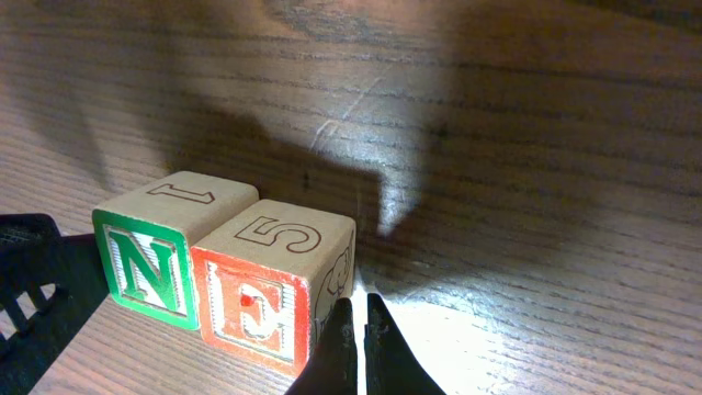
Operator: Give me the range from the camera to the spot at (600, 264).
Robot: 8.0 centimetres
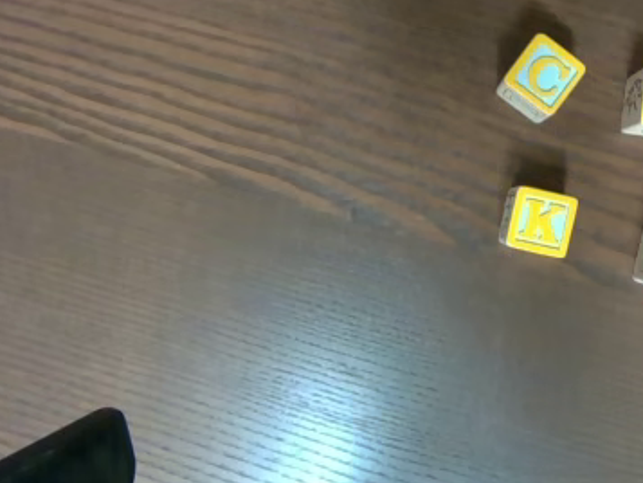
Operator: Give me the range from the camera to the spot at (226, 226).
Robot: 32.9 centimetres
